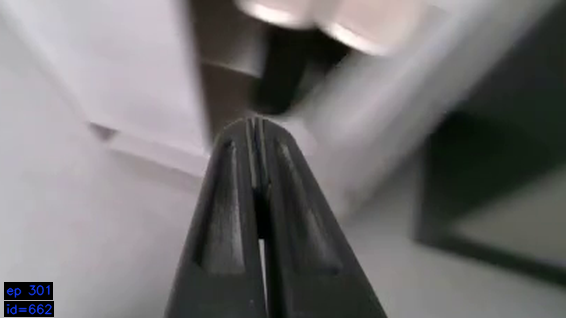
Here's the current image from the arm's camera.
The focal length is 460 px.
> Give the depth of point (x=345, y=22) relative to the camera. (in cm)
43 centimeters
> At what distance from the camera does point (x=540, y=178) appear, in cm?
61 centimeters
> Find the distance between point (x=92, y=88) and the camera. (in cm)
75 centimeters
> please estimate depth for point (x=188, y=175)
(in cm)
101 centimeters
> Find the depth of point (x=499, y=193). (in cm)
69 centimeters
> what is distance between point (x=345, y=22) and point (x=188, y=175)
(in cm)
66 centimeters
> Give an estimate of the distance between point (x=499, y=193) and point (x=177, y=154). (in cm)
63 centimeters
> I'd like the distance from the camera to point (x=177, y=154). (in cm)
100 centimeters
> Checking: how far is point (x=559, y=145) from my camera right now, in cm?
58 centimeters
